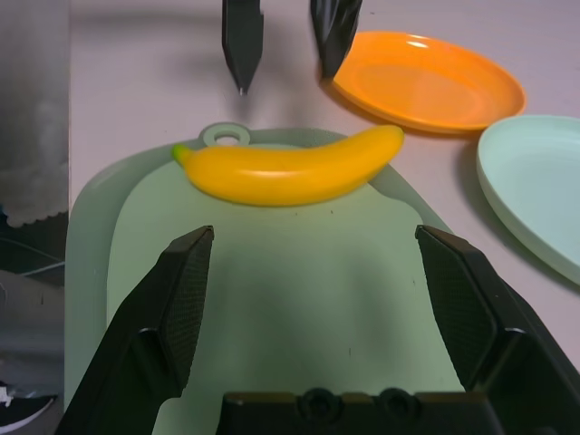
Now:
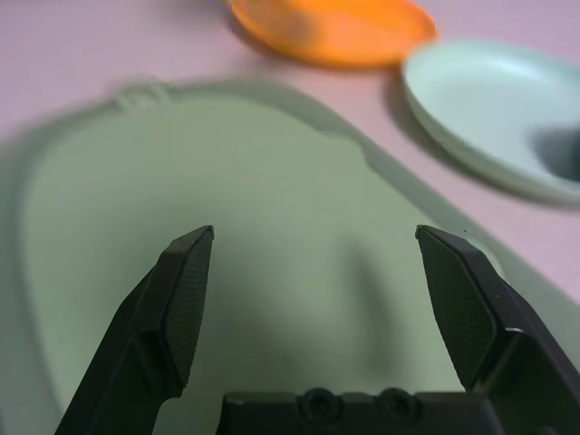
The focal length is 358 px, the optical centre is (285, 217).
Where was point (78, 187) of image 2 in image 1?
[158, 212]
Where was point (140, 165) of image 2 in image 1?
[213, 200]
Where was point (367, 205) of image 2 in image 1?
[416, 273]
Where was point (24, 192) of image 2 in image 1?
[116, 210]
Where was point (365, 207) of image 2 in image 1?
[414, 275]
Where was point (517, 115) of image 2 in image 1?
out of view
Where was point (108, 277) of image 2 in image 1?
hidden
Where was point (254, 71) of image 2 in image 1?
[331, 120]
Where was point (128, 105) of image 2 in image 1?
[212, 142]
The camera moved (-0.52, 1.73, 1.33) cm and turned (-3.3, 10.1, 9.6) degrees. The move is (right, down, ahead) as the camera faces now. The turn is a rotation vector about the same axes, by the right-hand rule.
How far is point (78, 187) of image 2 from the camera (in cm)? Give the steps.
Match in image 1: (158, 212)
Lens distortion: small
Without the rotation = (158, 212) rotated by (3.3, -10.1, -9.6) degrees = (81, 219)
Parallax in y = 219 - 187 = 32 px
Pixels from centre = 219 - 217 = 2 px
Depth = (focal length * move down - pixels from centre * move ahead) / parallax = (358 * 1.73 - 2 * 1.33) / 32 = (619.34 - 2.66) / 32 = 616.68 / 32 = 19.3 cm
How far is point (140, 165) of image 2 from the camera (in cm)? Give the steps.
Match in image 1: (213, 200)
Lens distortion: small
Without the rotation = (213, 200) rotated by (3.3, -10.1, -9.6) degrees = (140, 196)
Parallax in y = 196 - 165 = 31 px
Pixels from centre = 196 - 217 = -21 px
Depth = (focal length * move down - pixels from centre * move ahead) / parallax = (358 * 1.73 - (-21) * 1.33) / 31 = (619.34 - (-27.93)) / 31 = 647.27 / 31 = 20.9 cm
